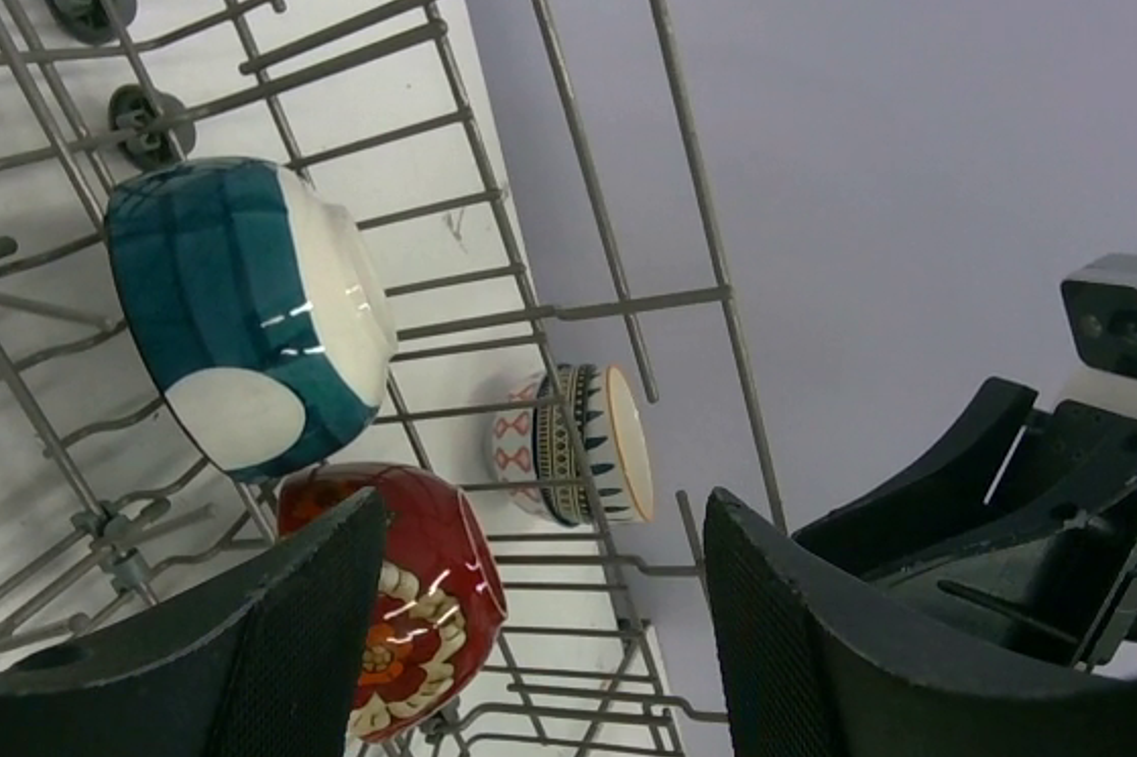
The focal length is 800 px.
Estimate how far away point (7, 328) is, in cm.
27.9
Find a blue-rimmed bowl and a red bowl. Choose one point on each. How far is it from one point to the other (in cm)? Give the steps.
Blue-rimmed bowl: pixel (251, 294), depth ≈ 23.5 cm
Red bowl: pixel (440, 605), depth ≈ 29.5 cm
Difference across the image ≈ 11.7 cm
Depth difference = 29.5 − 23.5 = 6.0 cm
Total distance = √(difference across the image² + depth difference²) = √(11.7² + 6.0²) = 13.1 cm
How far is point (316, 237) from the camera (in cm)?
25.5
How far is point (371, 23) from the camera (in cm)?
26.6
